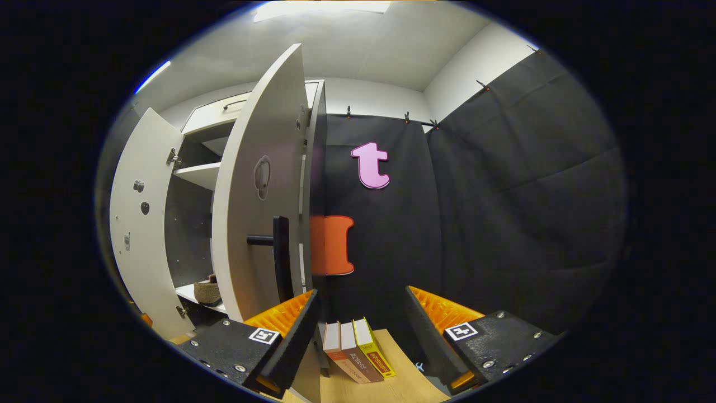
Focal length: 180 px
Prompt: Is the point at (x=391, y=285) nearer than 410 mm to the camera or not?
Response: Nope

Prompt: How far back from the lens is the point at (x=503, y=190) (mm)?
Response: 526 mm, roughly.

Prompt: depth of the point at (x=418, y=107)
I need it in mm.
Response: It's roughly 1490 mm from the lens.

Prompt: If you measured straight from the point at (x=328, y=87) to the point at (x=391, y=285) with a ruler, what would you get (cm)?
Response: 197.8 cm

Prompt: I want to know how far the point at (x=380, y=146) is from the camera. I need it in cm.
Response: About 90.0 cm.

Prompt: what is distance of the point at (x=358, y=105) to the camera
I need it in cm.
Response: Its depth is about 137.8 cm.

